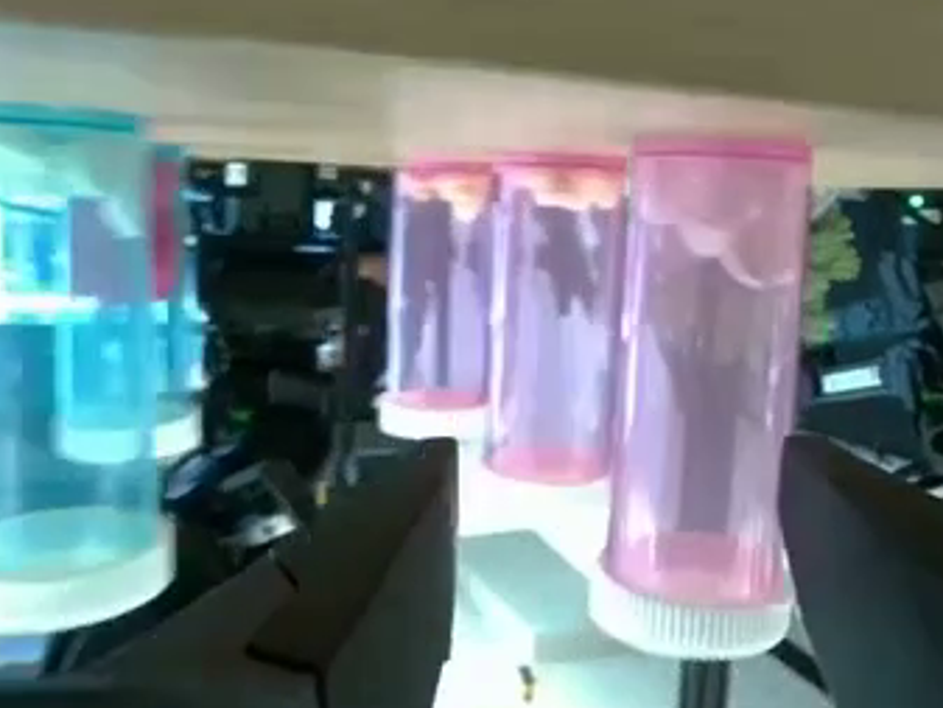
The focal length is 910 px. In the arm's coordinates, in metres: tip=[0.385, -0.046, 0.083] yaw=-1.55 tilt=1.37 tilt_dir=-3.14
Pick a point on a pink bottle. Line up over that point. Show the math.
Pink bottle: at (706, 365)
Spot straight below the gripper: (644, 487)
Offset right in the image ~ 0.006 m
Offset up in the image ~ -0.004 m
Image right, in the arm's axes = (cos(yaw), sin(yaw)) = (cos(-1.55), sin(-1.55)) = (0.021, -1.000)
Image up, in the arm's axes = (-sin(yaw), cos(yaw)) = (1.000, 0.021)
Move = offset right * image right + offset up * image up = 0.006 * (0.021, -1.000) + (-0.004) * (1.000, 0.021) = (-0.004, -0.006) m
New position = tip + move = (0.385, -0.046) + (-0.004, -0.006) = (0.381, -0.052) m
Length of the move = sqrt((-0.004)**2 + (-0.006)**2) = 0.007 m
Already lined up (within 0.02 m)? 0.007 < 0.02, so yes
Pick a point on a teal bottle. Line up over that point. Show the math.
Teal bottle: at (57, 351)
Spot straight below the gripper: (644, 487)
Offset right in the image ~ -0.071 m
Offset up in the image ~ -0.002 m
Image right, in the arm's axes = (cos(yaw), sin(yaw)) = (cos(-1.55), sin(-1.55)) = (0.021, -1.000)
Image up, in the arm's axes = (-sin(yaw), cos(yaw)) = (1.000, 0.021)
Move = offset right * image right + offset up * image up = -0.071 * (0.021, -1.000) + (-0.002) * (1.000, 0.021) = (-0.003, 0.071) m
New position = tip + move = (0.385, -0.046) + (-0.003, 0.071) = (0.382, 0.025) m
Length of the move = sqrt((-0.003)**2 + 0.071**2) = 0.071 m
Already lined up (within 0.02 m)? 0.071 >= 0.02, so no
